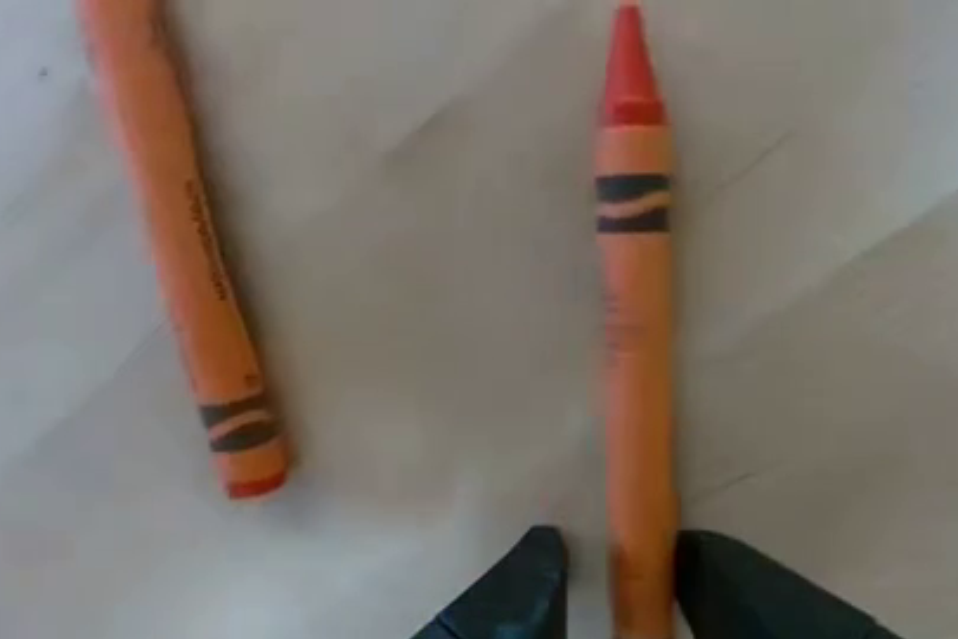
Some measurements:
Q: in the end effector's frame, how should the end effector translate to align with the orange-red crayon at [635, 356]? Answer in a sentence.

The alignment correction needed for the orange-red crayon at [635, 356] in the tool frame is 0.3 cm to the left and 3.3 cm up.

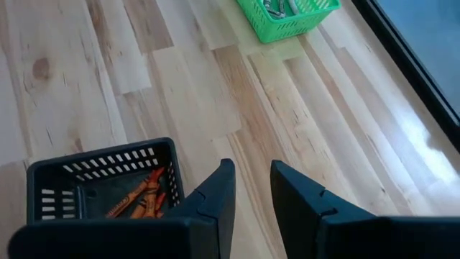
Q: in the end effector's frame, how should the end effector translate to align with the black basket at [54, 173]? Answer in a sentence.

The alignment correction needed for the black basket at [54, 173] in the tool frame is 16.1 cm to the left and 4.6 cm down.

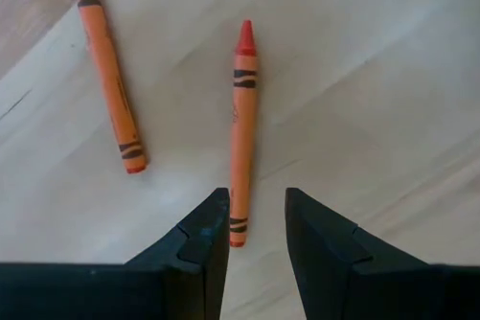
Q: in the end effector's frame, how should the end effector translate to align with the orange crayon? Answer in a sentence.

The alignment correction needed for the orange crayon in the tool frame is 0.5 cm to the left and 2.1 cm up.

